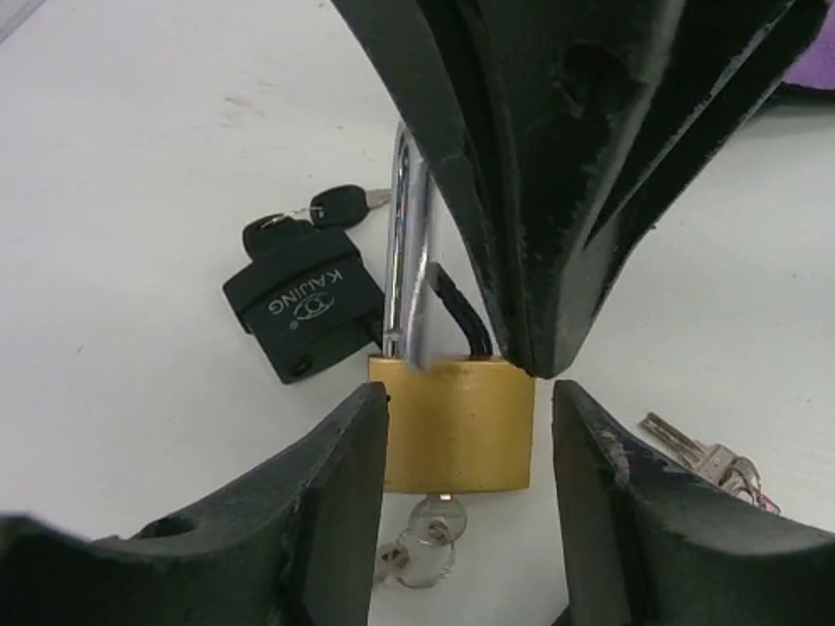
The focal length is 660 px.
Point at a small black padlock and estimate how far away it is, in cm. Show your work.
Pixel: (306, 297)
Endpoints: (242, 323), (360, 257)
Size in pixels = sqrt((360 - 242)^2 + (323 - 257)^2) = 135 px
Real size ≈ 5.4 cm
Depth = focal length * real size / size in pixels = 660 * 5.4 / 135 = 26.4 cm
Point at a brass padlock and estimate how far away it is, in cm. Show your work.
Pixel: (459, 437)
Endpoints: (449, 492), (452, 361)
Size in pixels = sqrt((452 - 449)^2 + (492 - 361)^2) = 131 px
Real size ≈ 4.3 cm
Depth = focal length * real size / size in pixels = 660 * 4.3 / 131 = 21.7 cm
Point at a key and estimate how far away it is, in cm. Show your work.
Pixel: (339, 208)
Endpoints: (309, 207), (380, 207)
Size in pixels = 380 - 309 = 71 px
Real size ≈ 3.4 cm
Depth = focal length * real size / size in pixels = 660 * 3.4 / 71 = 31.6 cm
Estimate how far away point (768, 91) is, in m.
0.112
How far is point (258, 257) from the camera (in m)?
0.283
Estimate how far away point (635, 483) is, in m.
0.088
